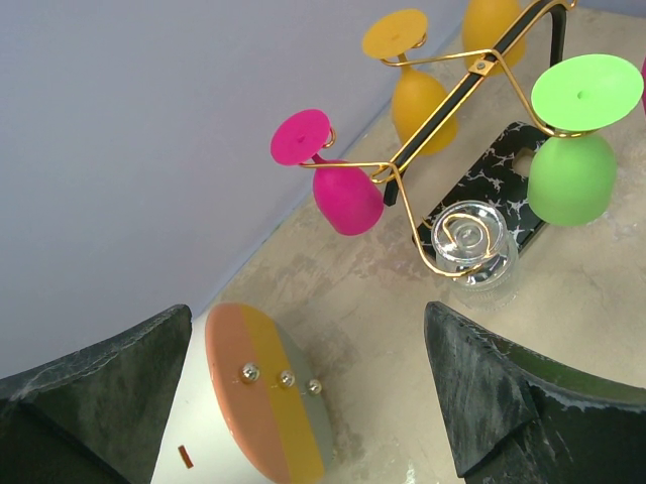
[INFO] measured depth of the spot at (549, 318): 51 cm
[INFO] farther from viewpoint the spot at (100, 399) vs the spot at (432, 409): the spot at (432, 409)
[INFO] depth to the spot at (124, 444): 10 cm
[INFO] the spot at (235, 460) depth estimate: 36 cm
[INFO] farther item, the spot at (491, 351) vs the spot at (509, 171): the spot at (509, 171)
